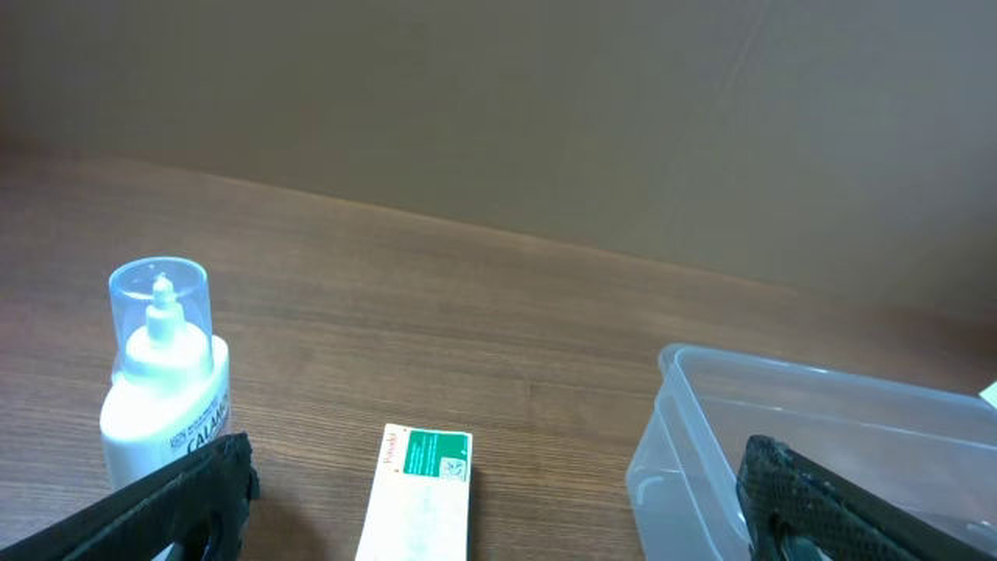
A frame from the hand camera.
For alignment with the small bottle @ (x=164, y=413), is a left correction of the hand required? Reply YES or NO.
YES
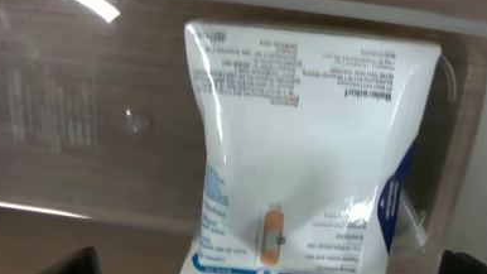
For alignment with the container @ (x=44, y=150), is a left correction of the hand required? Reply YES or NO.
YES
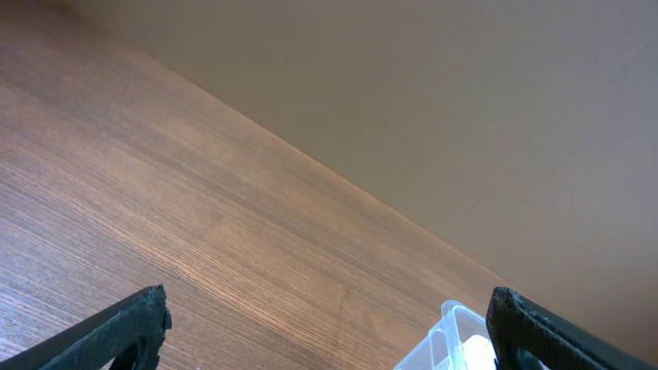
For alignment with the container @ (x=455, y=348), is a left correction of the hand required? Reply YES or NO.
NO
